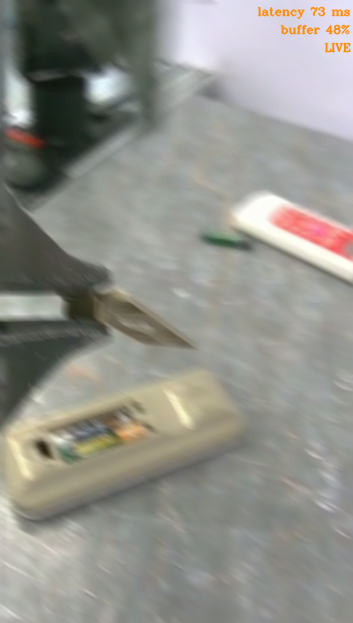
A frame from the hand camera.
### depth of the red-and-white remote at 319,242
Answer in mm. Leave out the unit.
431

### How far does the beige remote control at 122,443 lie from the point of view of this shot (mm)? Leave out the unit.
268

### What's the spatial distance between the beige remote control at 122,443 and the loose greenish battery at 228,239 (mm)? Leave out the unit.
226

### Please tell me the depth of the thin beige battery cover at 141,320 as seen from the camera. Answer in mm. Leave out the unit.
159

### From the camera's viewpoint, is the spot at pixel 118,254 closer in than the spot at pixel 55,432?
Nope.

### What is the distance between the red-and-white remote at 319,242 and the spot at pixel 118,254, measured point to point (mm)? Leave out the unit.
166

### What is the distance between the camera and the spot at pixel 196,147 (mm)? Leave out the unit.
567

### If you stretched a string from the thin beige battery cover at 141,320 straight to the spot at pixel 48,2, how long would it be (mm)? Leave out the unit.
369

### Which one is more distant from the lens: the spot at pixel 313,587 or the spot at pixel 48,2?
spot at pixel 48,2

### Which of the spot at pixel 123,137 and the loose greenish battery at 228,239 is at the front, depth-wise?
loose greenish battery at 228,239

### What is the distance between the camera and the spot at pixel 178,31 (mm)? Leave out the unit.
729

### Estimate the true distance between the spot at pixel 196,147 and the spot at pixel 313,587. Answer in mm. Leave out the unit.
449

